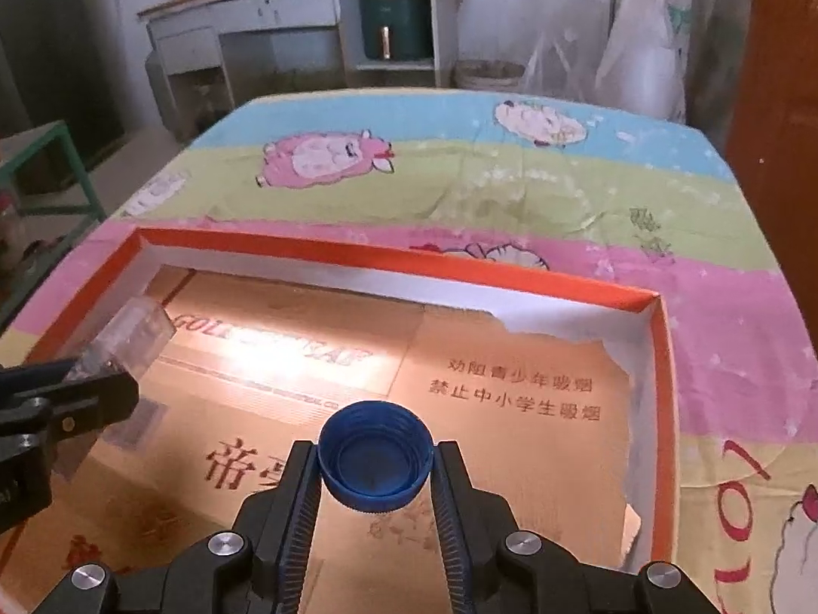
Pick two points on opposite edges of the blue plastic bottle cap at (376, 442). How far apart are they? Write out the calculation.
True span ~ 3.0 cm
Endpoints: (376, 400), (376, 514)
Span in pixels = 514 - 400 = 114 px
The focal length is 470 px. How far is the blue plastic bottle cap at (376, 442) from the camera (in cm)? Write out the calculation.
Depth = focal length * true span / span in pixels = 470 * 3.0 / 114 = 12.4 cm
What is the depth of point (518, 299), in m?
0.208
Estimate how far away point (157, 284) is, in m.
0.271
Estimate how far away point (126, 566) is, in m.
0.152
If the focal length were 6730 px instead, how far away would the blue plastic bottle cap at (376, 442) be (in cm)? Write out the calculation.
Depth = focal length * true span / span in pixels = 6730 * 3.0 / 114 = 177.1 cm
